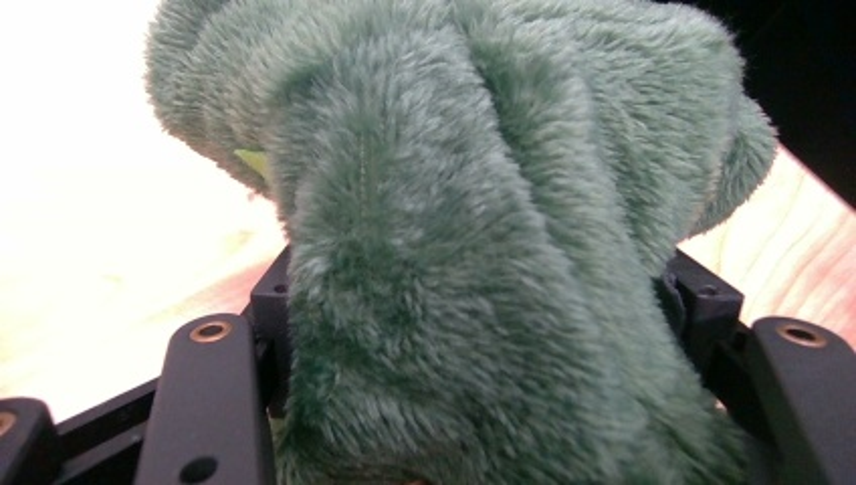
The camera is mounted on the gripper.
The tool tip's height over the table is 7.4 cm.
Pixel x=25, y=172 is 0.0 cm above the table.
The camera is 17.1 cm above the table.
